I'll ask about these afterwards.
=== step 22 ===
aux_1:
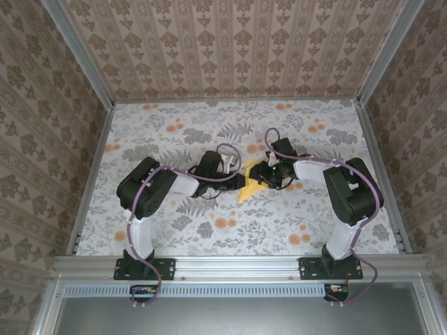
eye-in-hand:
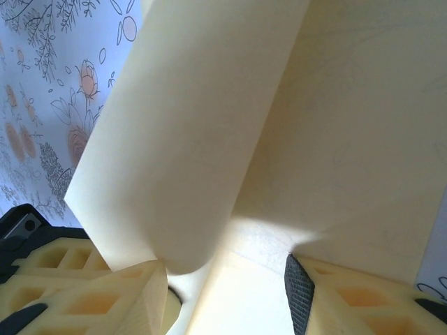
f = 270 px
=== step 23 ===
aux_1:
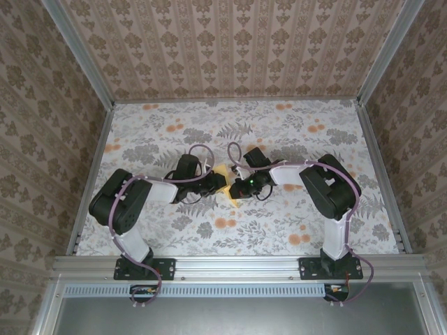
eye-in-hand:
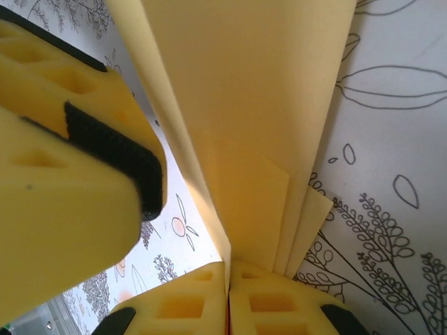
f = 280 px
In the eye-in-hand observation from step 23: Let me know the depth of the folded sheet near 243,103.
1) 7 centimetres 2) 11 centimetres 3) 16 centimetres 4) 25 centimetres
1)
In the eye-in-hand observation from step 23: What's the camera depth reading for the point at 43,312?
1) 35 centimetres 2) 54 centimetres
1)
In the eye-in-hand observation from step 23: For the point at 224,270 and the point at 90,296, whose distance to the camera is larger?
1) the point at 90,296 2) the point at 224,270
1)
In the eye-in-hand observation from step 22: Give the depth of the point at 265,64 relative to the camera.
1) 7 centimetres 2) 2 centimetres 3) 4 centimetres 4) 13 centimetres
1)
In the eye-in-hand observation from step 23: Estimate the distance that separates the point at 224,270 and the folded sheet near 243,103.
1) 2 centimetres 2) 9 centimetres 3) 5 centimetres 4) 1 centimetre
3)
